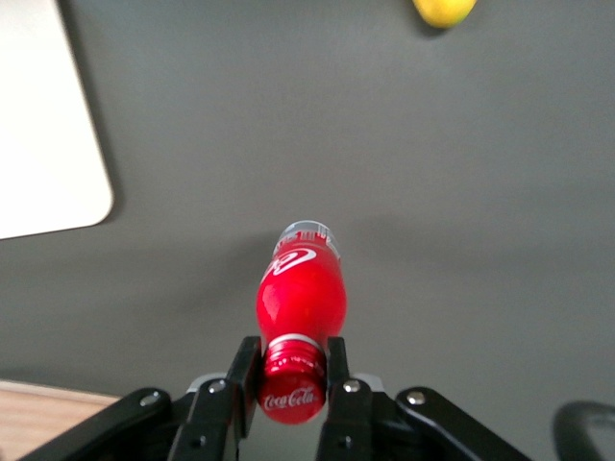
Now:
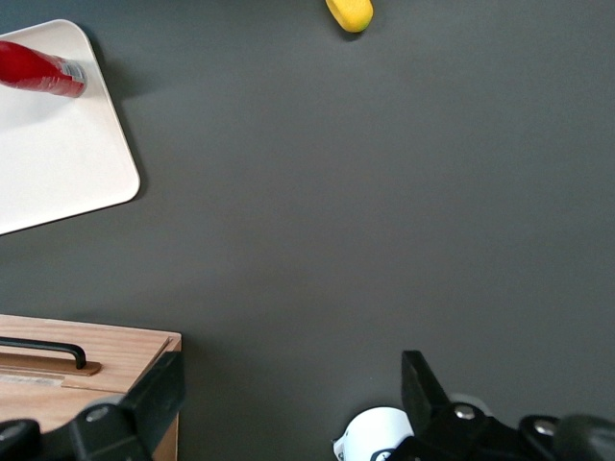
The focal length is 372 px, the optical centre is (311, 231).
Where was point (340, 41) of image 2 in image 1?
[417, 37]
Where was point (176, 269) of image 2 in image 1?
[154, 320]
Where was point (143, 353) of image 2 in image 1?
hidden
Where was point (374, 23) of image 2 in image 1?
[467, 20]
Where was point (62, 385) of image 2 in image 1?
out of view
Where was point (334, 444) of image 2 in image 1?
out of view
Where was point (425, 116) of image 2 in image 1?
[510, 151]
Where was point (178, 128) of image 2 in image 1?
[176, 130]
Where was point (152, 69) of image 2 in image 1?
[147, 42]
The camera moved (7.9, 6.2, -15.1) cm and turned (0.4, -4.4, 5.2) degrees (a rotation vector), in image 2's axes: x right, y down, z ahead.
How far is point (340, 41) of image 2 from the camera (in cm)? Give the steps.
In image 1: (417, 37)
Lens distortion: small
Without the rotation = (417, 37) rotated by (-0.4, 4.4, -5.2) degrees = (430, 26)
Disparity in x = 430 − 340 = 90 px
Pixels from centre = 430 − 311 = 119 px
Depth = (focal length × move right − pixels from centre × move ahead) ÷ disparity = (372 × 7.9 − 119 × (-15.1)) ÷ 90 = (2938.8 − (-1796.9)) ÷ 90 = 4735.7 ÷ 90 = 52.6 cm
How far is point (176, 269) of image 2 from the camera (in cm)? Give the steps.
In image 1: (154, 320)
Lens distortion: small
Without the rotation = (154, 320) rotated by (-0.4, 4.4, -5.2) degrees = (195, 332)
Disparity in y = 332 − 269 = 63 px
Pixels from centre = 332 − 231 = 101 px
Depth = (focal length × move down − pixels from centre × move ahead) ÷ disparity = (372 × 6.2 − 101 × (-15.1)) ÷ 63 = (2306.4 − (-1525.1)) ÷ 63 = 3831.5 ÷ 63 = 60.8 cm
